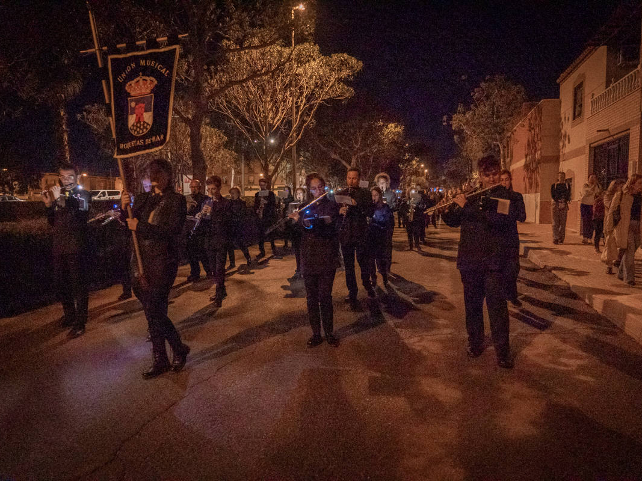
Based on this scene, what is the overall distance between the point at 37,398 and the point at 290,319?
9.94ft

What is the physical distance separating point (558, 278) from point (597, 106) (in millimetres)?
9765

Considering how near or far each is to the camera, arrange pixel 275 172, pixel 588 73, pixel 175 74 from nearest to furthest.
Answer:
pixel 175 74
pixel 588 73
pixel 275 172

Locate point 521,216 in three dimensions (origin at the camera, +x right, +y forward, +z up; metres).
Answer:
(1.95, 4.70, 0.23)

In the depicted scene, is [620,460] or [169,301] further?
[169,301]

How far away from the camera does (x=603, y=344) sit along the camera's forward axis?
5191 mm

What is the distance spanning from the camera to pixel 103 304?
24.7 feet

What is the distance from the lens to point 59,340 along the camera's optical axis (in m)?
5.68

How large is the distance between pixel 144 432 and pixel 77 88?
1804cm

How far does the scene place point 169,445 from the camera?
3261mm

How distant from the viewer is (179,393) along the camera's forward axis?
4088mm

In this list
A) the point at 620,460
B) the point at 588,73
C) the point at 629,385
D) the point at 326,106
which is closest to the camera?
the point at 620,460

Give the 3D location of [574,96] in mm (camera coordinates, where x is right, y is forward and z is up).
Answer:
(10209, 19511, 5804)

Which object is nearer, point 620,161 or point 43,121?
point 620,161

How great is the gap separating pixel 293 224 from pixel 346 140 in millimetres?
32211

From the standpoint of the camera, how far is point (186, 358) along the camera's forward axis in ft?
15.8

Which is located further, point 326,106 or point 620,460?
point 326,106

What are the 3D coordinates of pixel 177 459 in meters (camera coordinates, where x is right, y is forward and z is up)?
(-0.90, 3.08, -1.38)

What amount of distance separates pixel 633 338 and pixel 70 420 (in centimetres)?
561

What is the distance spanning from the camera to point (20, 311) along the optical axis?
6988 millimetres

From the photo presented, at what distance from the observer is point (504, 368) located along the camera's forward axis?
447 centimetres

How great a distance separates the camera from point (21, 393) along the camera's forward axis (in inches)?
165

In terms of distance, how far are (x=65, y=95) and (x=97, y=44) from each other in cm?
1519
